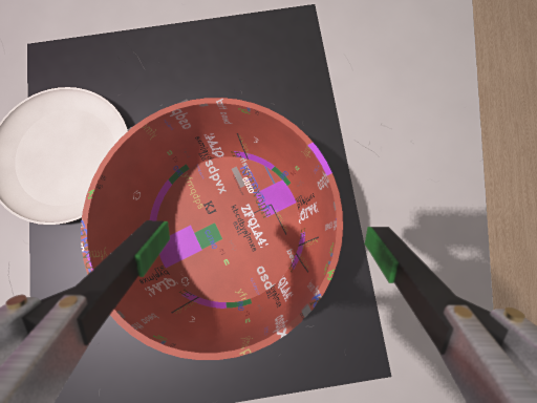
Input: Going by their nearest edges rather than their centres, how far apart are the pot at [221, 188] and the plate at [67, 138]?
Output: 1.1 inches
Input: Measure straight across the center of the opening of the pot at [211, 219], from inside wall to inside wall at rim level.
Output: 6.9 inches
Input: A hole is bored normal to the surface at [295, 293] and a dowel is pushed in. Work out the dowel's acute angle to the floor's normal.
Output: 78 deg
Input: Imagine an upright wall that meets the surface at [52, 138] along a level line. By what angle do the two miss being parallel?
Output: 90 deg
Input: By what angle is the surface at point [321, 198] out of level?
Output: 83 deg
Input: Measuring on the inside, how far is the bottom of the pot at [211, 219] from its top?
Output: 3.0 inches
